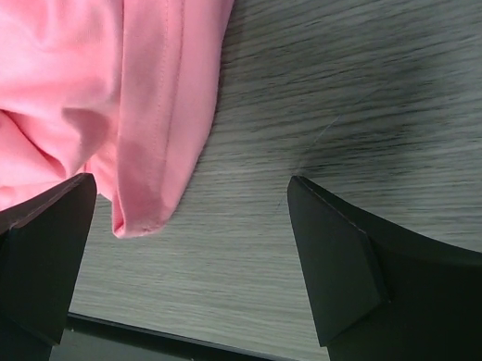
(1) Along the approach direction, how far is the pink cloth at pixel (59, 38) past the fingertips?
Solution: 4.3 centimetres.
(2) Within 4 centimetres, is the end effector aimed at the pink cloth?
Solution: No.
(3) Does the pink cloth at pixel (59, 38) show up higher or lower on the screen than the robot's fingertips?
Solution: Higher.
